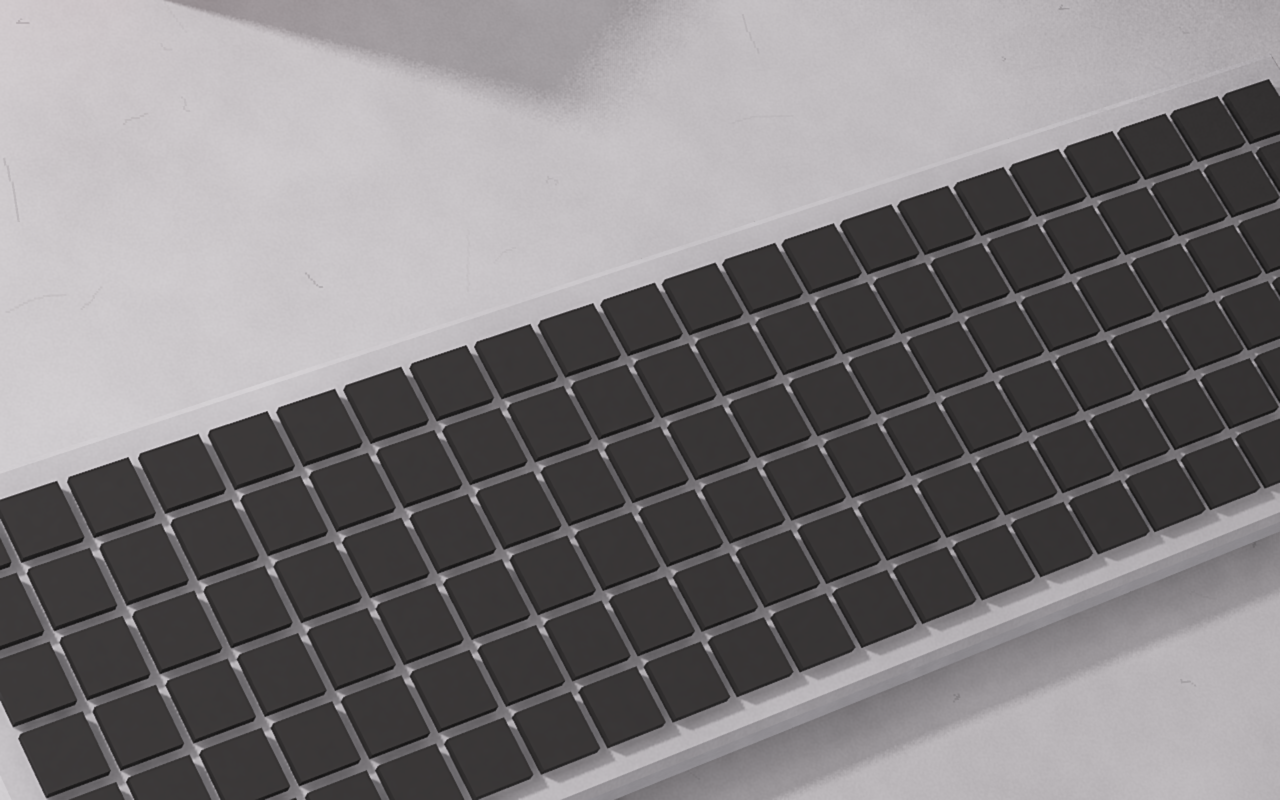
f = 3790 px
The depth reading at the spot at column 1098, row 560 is ninety-nine centimetres.
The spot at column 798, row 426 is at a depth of ninety-eight centimetres.
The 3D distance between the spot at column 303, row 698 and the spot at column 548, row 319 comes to thirteen centimetres.
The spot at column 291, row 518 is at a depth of ninety-two centimetres.
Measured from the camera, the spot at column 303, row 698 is ninety centimetres away.
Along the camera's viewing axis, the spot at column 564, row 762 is ninety-one centimetres out.
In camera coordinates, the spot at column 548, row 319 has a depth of ninety-seven centimetres.
